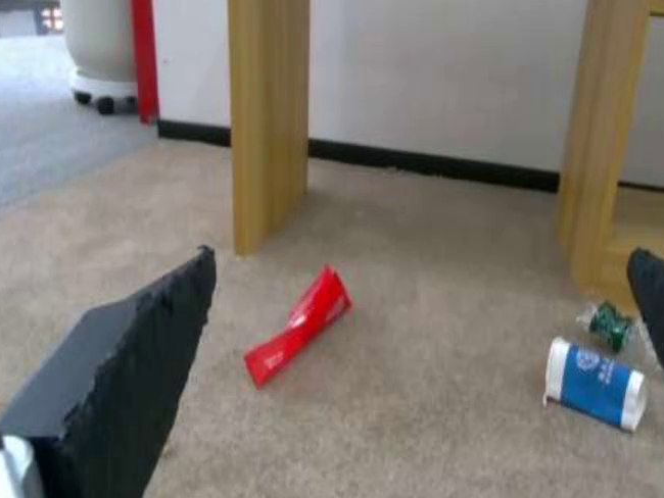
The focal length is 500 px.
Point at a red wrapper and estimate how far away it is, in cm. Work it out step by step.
Pixel: (297, 327)
Edge pixels: (253, 380), (341, 281)
Size in the image = √((341 - 253)² + (380 - 281)²) = 132 px
Physical size ≈ 20.0 cm
Depth = focal length · physical size / size in the image = 500 · 20.0 / 132 = 75.8 cm
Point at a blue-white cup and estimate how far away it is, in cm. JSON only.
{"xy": [597, 385], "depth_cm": 63.7}
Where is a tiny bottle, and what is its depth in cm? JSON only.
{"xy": [609, 324], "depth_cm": 75.3}
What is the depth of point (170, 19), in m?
1.511
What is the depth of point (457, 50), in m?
1.410
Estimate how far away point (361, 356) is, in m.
0.729
